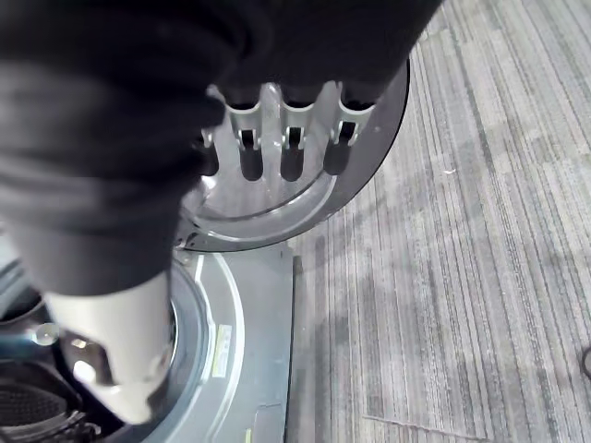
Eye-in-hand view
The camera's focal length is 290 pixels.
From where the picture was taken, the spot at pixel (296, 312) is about 75 cm away.
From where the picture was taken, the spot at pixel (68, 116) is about 5 cm away.
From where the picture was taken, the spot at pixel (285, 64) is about 7 cm away.
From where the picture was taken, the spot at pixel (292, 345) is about 72 cm away.
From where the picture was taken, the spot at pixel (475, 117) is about 74 cm away.
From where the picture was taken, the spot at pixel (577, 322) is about 48 cm away.
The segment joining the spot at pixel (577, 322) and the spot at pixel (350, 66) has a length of 64 cm.
